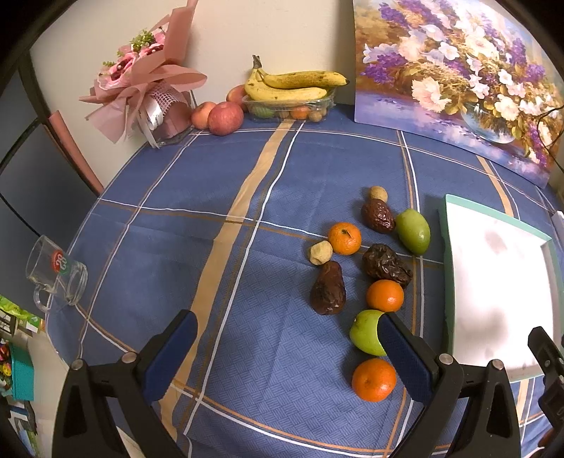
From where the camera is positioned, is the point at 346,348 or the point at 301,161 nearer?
the point at 346,348

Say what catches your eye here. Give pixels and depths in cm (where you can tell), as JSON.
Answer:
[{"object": "clear punnet", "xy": [289, 109]}, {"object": "pink bouquet", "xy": [148, 88], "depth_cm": 25.5}, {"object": "dark pear-shaped fruit", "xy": [328, 288], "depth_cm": 18.2}, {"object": "glass mug", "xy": [56, 278]}]

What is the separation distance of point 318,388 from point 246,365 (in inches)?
2.76

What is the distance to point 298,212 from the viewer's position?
0.262 m

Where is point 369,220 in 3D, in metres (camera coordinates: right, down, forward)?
(0.094, -0.031, 0.226)

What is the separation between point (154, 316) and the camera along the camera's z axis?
21.3 cm

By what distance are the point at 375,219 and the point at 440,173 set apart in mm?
185

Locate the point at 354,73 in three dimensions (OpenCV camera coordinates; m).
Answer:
(0.154, -0.386, 0.345)

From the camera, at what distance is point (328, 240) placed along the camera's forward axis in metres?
0.222

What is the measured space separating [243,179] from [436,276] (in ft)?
0.947

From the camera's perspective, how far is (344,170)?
0.955 ft

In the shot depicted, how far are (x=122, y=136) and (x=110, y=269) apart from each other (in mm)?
280

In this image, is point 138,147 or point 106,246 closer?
point 106,246

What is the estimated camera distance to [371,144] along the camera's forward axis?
31.9 centimetres

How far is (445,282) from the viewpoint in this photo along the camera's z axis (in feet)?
0.625

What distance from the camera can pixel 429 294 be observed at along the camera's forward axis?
0.190 meters

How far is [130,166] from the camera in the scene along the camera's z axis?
40.9 cm

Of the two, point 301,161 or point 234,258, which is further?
point 301,161
